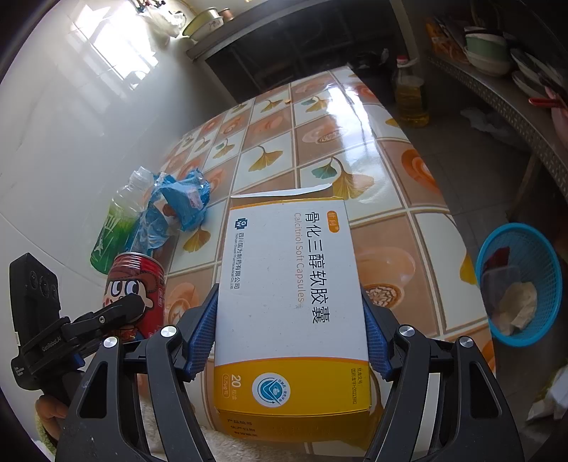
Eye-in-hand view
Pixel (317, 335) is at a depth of 87 mm.
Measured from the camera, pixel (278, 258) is 110 mm away.
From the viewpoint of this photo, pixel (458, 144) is 655 mm away.
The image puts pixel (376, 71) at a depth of 794 mm.
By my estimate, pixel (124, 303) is 127 mm from the camera.
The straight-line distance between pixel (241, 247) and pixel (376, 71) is 1149 mm.
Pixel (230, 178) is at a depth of 307 mm.
